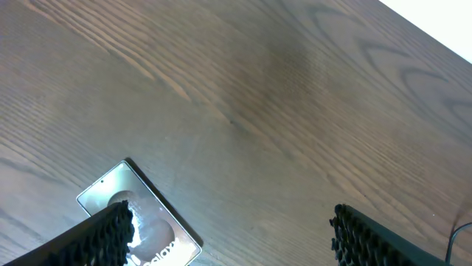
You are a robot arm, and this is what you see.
Could you estimate how far the phone at pixel (163, 246) is from the fingertips of the gripper? Answer in a sentence.
=> The gap from the gripper tips to the phone at pixel (163, 246) is around 27.2 cm.
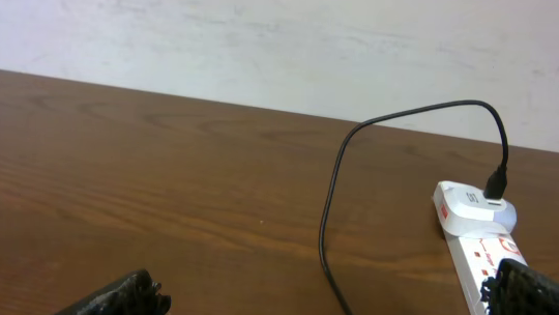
Could you estimate how far the white adapter at pixel (478, 220) is from the fingertips of the gripper? Answer in a sentence.
=> The gap from the gripper tips to the white adapter at pixel (478, 220) is around 28.4 cm.
